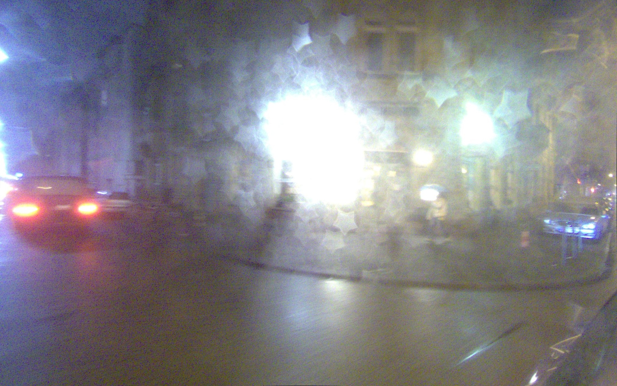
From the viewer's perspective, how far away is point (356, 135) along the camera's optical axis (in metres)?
11.6

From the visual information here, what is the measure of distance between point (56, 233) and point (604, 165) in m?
50.5

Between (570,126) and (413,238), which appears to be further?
(570,126)

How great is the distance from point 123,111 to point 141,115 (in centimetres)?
681

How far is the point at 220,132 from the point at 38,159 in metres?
8.21

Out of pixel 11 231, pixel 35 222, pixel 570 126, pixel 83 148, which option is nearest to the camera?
pixel 35 222

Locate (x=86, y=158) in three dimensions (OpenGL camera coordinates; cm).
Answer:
(-2681, 364, -3919)

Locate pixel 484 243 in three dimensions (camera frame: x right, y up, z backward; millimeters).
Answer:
(5406, -1572, -9568)

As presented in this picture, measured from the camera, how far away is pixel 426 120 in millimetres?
11126

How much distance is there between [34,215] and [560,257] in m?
14.6

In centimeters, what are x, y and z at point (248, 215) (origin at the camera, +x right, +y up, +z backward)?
(-262, -117, -1492)

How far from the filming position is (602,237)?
1111 centimetres

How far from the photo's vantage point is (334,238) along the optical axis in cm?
971

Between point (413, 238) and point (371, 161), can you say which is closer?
point (413, 238)

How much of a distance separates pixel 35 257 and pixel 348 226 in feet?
29.0

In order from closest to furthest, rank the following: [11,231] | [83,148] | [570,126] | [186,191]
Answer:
[11,231]
[186,191]
[83,148]
[570,126]

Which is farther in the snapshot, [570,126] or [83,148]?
[570,126]

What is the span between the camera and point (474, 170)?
544 inches

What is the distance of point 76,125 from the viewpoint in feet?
146

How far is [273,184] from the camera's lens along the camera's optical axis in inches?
548

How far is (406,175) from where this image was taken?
12.0m

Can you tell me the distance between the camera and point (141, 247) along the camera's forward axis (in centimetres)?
845

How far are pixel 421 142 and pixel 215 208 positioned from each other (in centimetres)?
1089
